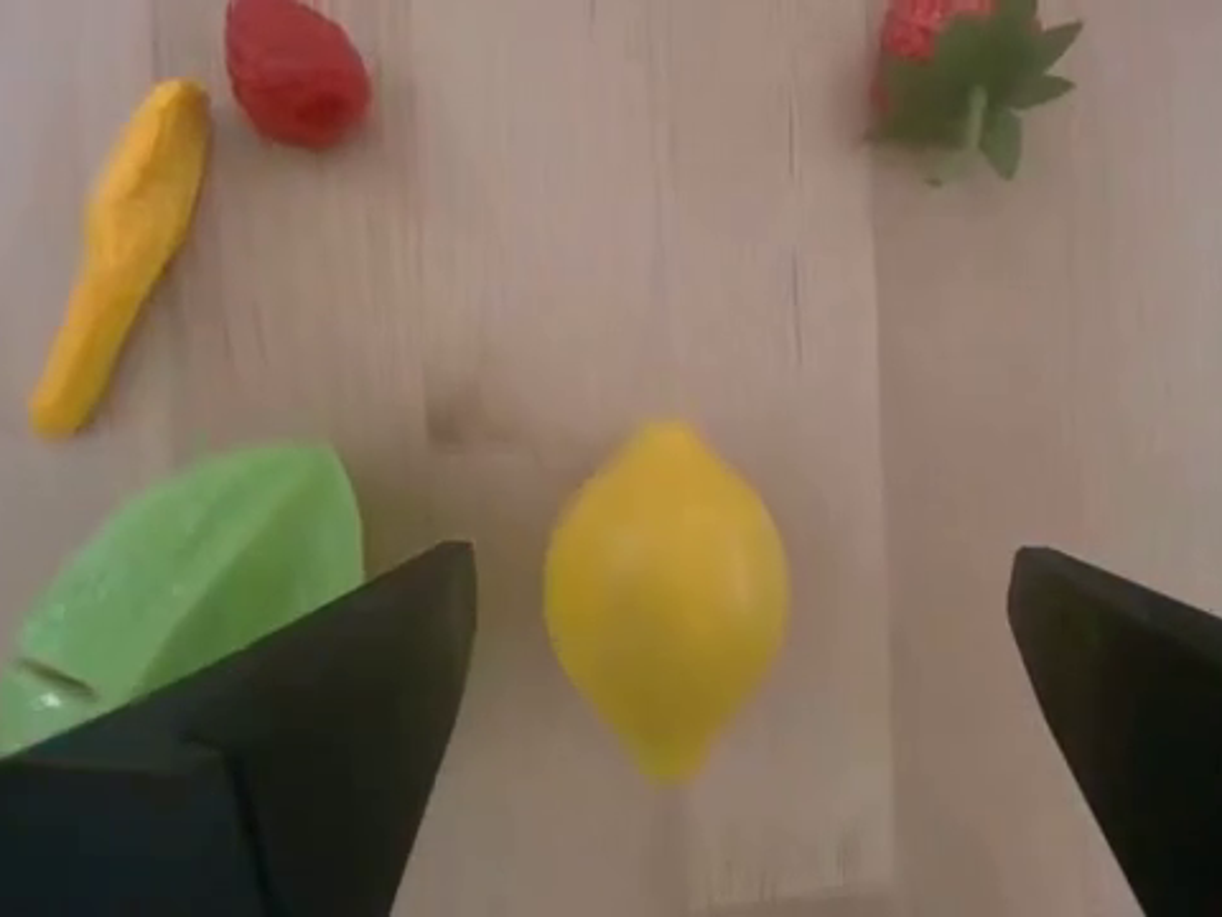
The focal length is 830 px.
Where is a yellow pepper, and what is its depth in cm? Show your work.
Location: (115, 243)
Edges: (43, 436), (195, 83)
Apparent size = √((195 − 43)² + (436 − 83)²) = 384 px
True size ≈ 6.9 cm
Distance = focal length × true size / apparent size = 830 × 6.9 / 384 = 14.9 cm
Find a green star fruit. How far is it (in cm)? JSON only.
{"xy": [199, 574], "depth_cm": 12.3}
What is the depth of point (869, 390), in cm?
17.5
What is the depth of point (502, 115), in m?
0.164
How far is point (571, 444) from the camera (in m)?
0.164
